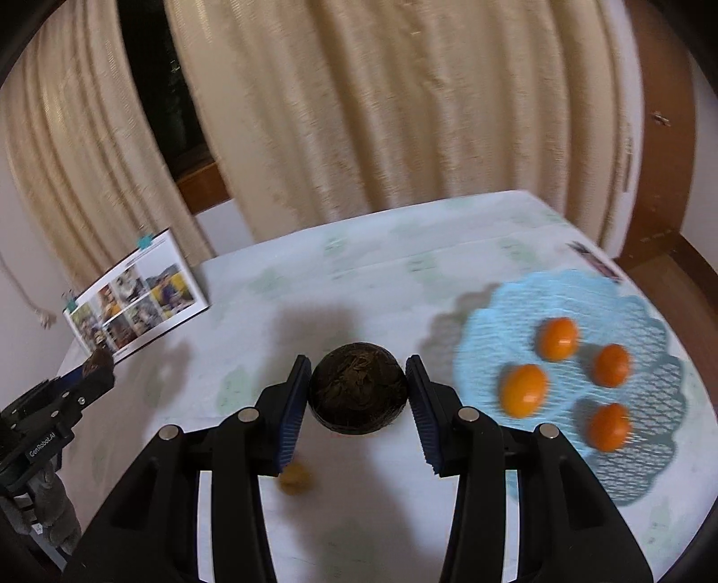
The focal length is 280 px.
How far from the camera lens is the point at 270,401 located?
84 millimetres

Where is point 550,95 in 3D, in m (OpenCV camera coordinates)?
(0.498, -0.509, 0.431)

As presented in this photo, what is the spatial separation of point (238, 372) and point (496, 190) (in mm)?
772

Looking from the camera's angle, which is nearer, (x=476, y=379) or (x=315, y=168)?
(x=476, y=379)

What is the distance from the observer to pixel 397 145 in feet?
2.00

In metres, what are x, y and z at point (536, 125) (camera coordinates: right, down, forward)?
(0.471, -0.443, 0.507)

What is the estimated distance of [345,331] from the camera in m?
0.29

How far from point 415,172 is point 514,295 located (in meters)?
0.53

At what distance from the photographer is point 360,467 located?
184 millimetres

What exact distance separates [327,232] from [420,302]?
210mm

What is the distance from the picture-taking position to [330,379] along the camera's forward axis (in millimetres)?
105

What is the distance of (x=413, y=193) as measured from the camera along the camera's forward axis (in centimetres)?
69.2

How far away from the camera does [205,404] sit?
258 millimetres

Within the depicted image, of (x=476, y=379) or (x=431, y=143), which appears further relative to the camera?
(x=431, y=143)

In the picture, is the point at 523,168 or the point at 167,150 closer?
the point at 523,168

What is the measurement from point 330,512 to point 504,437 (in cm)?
16.5

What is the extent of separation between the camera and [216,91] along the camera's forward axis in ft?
1.37
